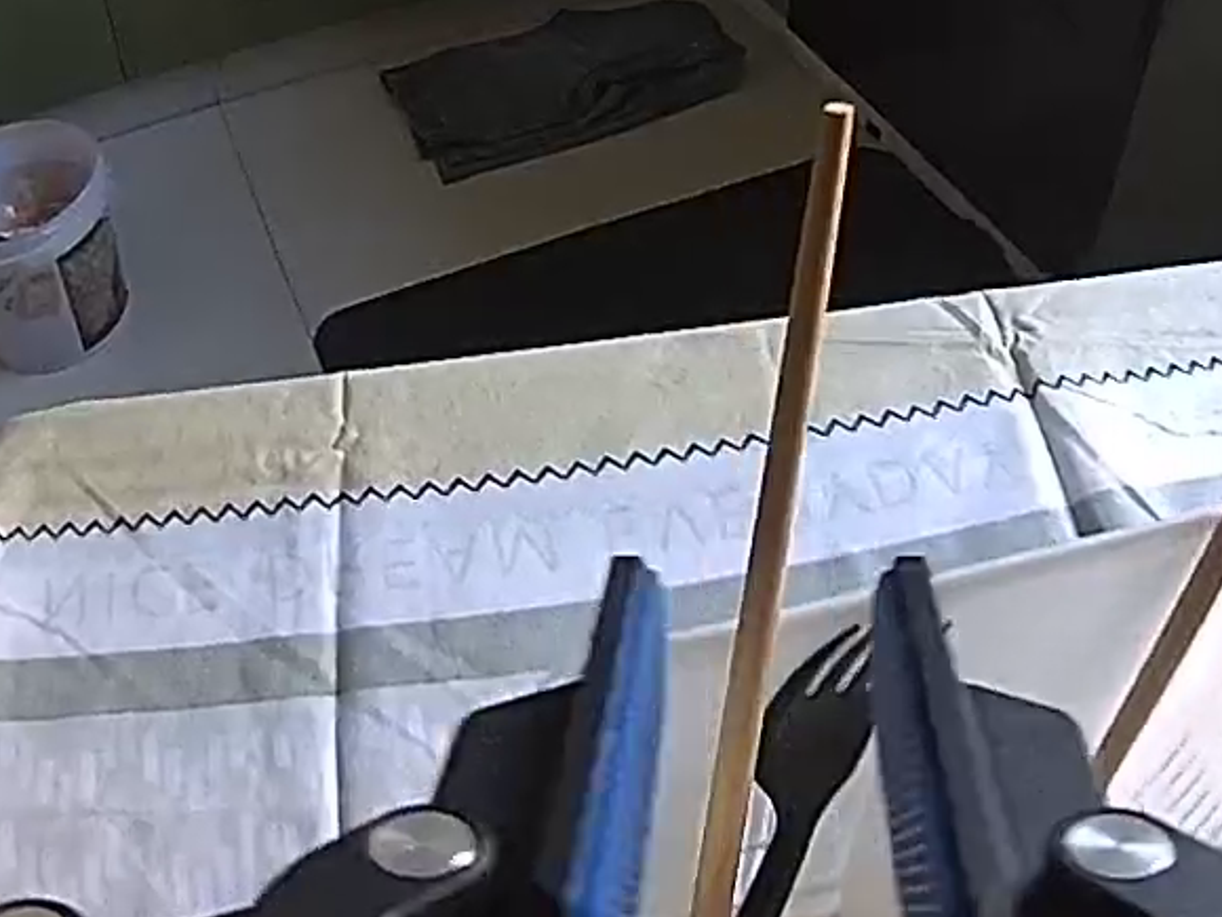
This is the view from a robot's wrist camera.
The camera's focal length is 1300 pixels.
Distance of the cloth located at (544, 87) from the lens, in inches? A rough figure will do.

That's 69 inches.

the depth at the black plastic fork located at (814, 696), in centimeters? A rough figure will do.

21 centimeters or so.

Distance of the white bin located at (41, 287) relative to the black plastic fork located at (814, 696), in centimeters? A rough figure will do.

Roughly 133 centimeters.

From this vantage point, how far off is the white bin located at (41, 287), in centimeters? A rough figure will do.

Looks like 128 centimeters.

